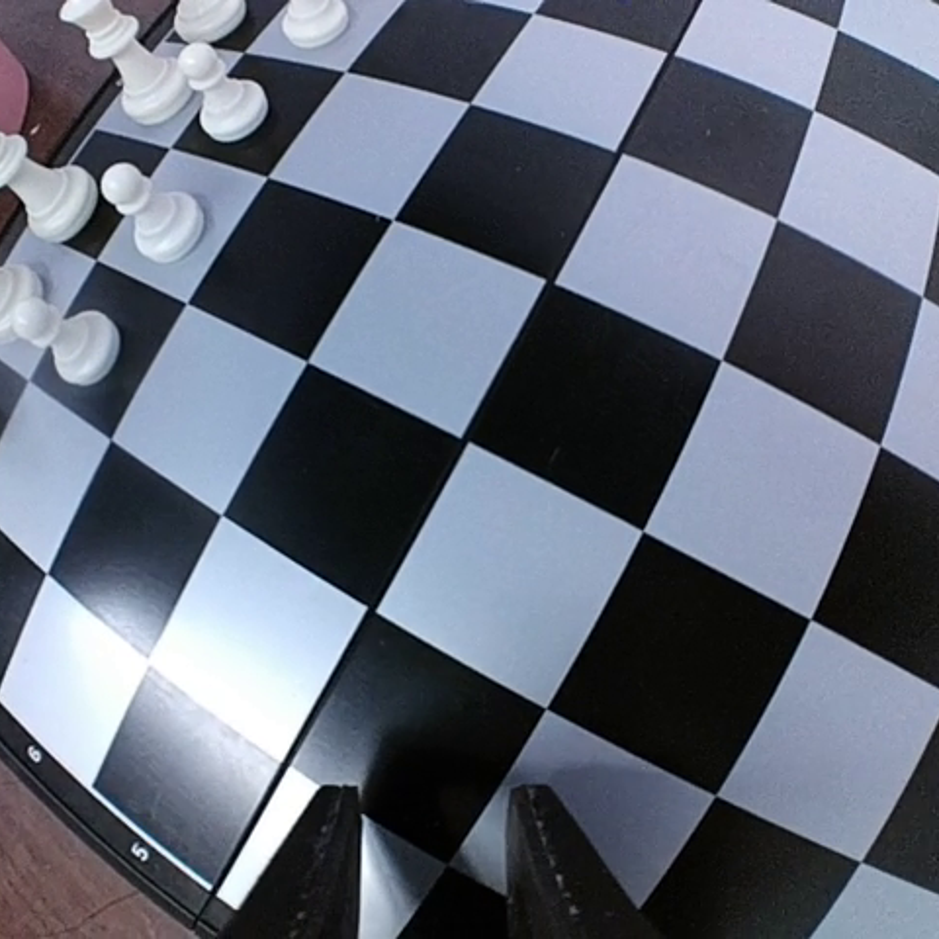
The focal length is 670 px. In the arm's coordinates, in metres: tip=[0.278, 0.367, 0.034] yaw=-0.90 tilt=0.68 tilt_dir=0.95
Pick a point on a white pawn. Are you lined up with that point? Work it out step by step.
White pawn: at (237, 106)
Spot straight below the gripper: (440, 809)
Error right in the picture ~ -0.039 m
Error up in the picture ~ 0.138 m
Picture right, in the arm's axes = (cos(yaw), sin(yaw)) = (cos(-0.90), sin(-0.90)) = (0.622, -0.783)
Picture up, in the arm's axes = (-sin(yaw), cos(yaw)) = (0.783, 0.622)
Move = error right * picture right + error up * picture up = -0.039 * (0.622, -0.783) + 0.138 * (0.783, 0.622) = (0.084, 0.116) m
New position = tip + move = (0.278, 0.367) + (0.084, 0.116) = (0.362, 0.483) m
Length of the move = sqrt(0.084**2 + 0.116**2) = 0.143 m
Lined up (within 0.02 m)? 0.143 >= 0.02, so no
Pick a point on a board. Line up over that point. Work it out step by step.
Board: at (562, 431)
Spot straight below the gripper: (440, 809)
Error right in the picture ~ 0.022 m
Error up in the picture ~ 0.062 m
Picture right, in the arm's axes = (cos(yaw), sin(yaw)) = (cos(-0.90), sin(-0.90)) = (0.622, -0.783)
Picture up, in the arm's axes = (-sin(yaw), cos(yaw)) = (0.783, 0.622)
Move = error right * picture right + error up * picture up = 0.022 * (0.622, -0.783) + 0.062 * (0.783, 0.622) = (0.062, 0.021) m
New position = tip + move = (0.278, 0.367) + (0.062, 0.021) = (0.340, 0.388) m
Length of the move = sqrt(0.062**2 + 0.021**2) = 0.065 m
Already lined up (within 0.02 m)? 0.065 >= 0.02, so no
